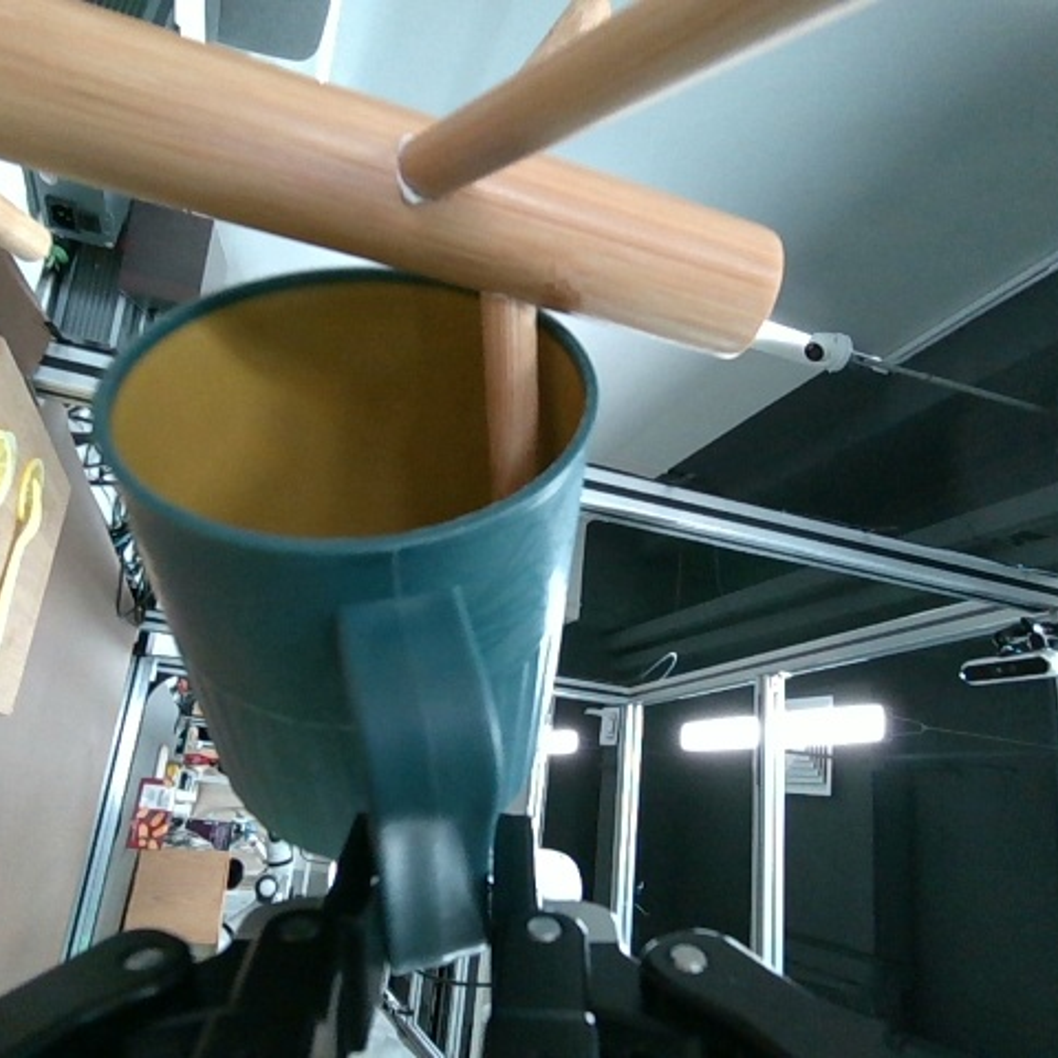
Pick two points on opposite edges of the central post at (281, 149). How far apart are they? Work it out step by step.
Physical span ≈ 2.2 cm
Edges: (260, 227), (301, 78)
Span in the image = √((301 − 260)² + (227 − 78)²) = 155 px
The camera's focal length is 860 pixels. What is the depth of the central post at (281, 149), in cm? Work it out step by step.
Distance = focal length × physical span ÷ span in the image = 860 × 2.2 ÷ 155 = 12.2 cm
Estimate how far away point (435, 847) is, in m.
0.116
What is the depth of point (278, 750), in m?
0.137
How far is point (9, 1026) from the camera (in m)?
0.095
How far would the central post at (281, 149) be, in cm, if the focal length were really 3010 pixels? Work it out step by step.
Distance = focal length × physical span ÷ span in the image = 3010 × 2.2 ÷ 155 = 42.7 cm
